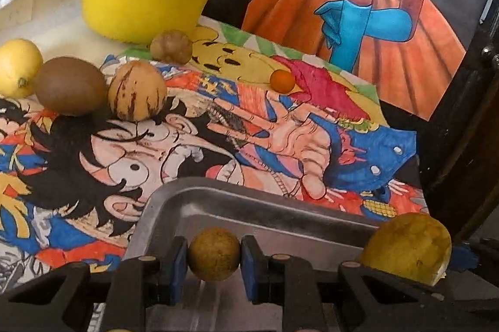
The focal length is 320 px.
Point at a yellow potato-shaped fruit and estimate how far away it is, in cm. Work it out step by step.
Position in the image: (214, 249)
Endpoints: (213, 227), (213, 281)
Apparent size = 281 - 227 = 54 px
Actual size ≈ 2.4 cm
Distance from the camera = focal length * actual size / apparent size = 320 * 2.4 / 54 = 14.2 cm
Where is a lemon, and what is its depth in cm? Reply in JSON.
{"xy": [16, 61], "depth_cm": 22.8}
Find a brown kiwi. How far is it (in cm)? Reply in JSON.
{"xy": [69, 85], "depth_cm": 23.2}
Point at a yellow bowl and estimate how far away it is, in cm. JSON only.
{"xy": [124, 11], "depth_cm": 34.5}
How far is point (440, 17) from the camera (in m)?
0.599
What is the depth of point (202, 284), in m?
0.167
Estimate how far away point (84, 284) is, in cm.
8.4
